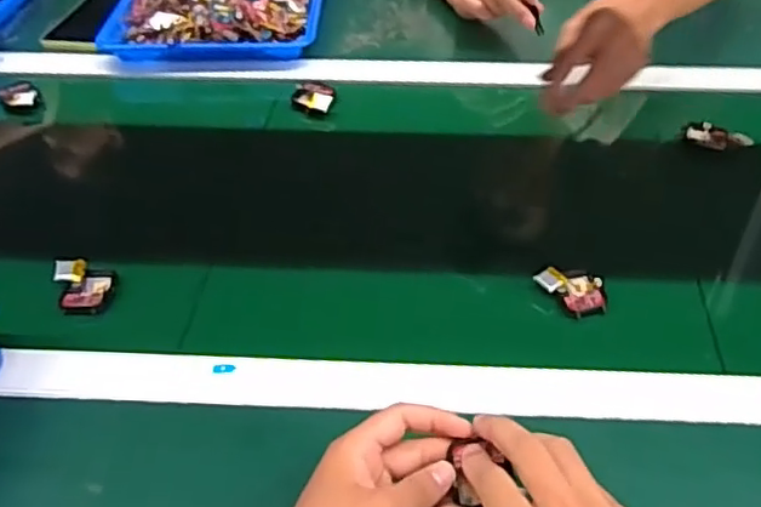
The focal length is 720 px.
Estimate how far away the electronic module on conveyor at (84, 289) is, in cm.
58.8
